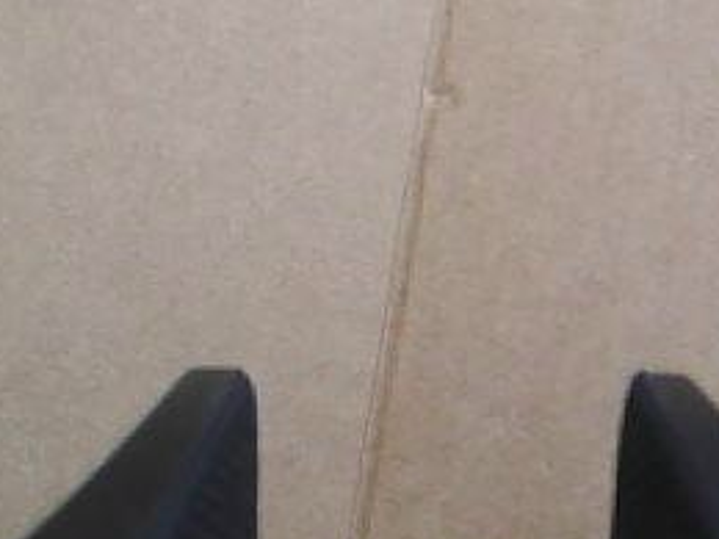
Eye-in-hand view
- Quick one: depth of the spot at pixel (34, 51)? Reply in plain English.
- Estimated at 0.273 m.
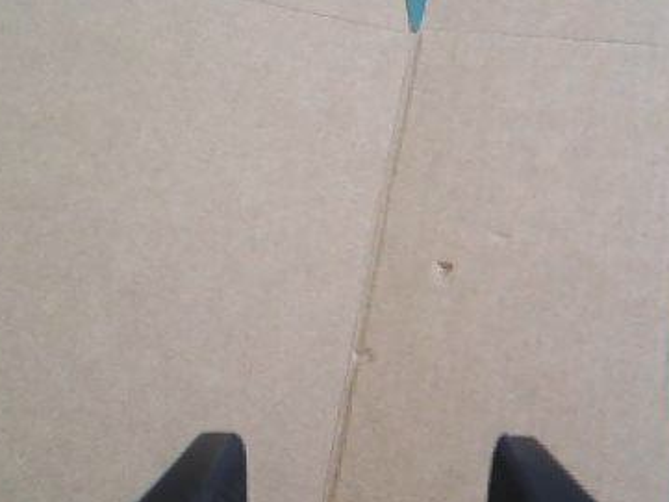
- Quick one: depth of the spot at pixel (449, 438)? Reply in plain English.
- Estimated at 0.281 m.
